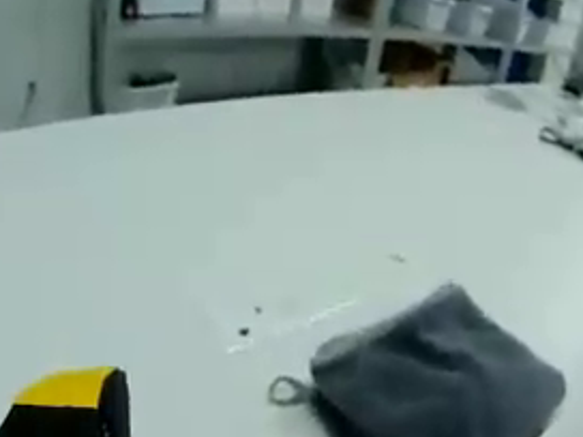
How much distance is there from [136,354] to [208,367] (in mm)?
71

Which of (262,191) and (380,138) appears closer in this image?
(262,191)

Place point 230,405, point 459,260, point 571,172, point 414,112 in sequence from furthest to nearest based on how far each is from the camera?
point 414,112 → point 571,172 → point 459,260 → point 230,405

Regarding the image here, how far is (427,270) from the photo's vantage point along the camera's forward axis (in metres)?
0.551

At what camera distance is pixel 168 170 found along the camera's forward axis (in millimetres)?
695

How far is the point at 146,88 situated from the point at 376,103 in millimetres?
1425

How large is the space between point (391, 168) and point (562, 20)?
4.495 meters

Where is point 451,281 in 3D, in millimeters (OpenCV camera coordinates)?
(195, 81, 537)

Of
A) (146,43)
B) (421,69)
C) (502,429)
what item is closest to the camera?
(502,429)

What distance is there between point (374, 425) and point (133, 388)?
20.9 cm

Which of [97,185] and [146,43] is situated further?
[146,43]

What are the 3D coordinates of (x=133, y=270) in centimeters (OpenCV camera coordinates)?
(-18.1, 6.1, 49.5)

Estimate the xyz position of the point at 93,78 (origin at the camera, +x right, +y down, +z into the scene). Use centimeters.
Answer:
(-115.2, -74.0, 231.0)

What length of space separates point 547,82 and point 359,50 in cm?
268.7

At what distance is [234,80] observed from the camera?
9.197 feet

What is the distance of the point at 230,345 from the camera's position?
42.5 centimetres

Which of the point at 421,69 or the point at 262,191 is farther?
the point at 421,69

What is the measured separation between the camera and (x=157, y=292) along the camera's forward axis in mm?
472

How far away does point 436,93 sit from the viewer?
1284mm

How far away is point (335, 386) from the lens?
33.1 cm

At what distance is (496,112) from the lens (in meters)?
1.199

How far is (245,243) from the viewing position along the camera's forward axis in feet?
1.846

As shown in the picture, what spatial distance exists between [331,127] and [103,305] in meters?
0.622
